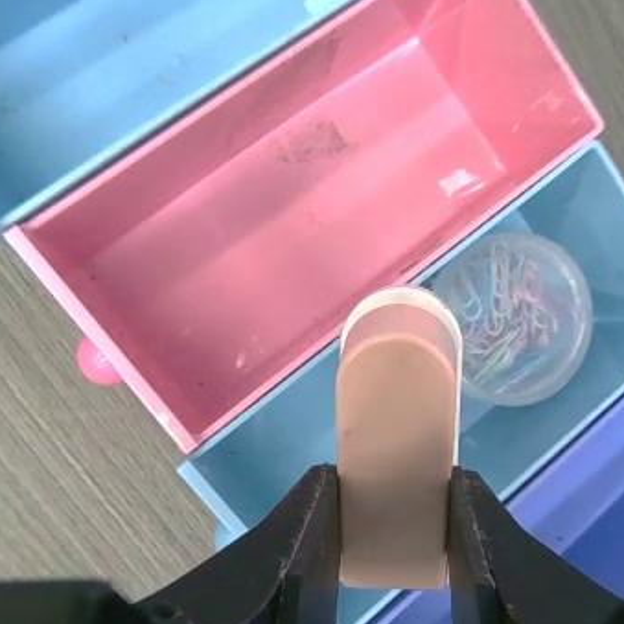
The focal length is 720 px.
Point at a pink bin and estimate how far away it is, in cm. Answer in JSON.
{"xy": [219, 251], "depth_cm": 26.6}
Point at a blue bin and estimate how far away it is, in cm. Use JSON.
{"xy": [15, 70], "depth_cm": 24.4}
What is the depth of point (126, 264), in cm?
25.7
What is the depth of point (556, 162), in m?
0.230
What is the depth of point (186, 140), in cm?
21.1
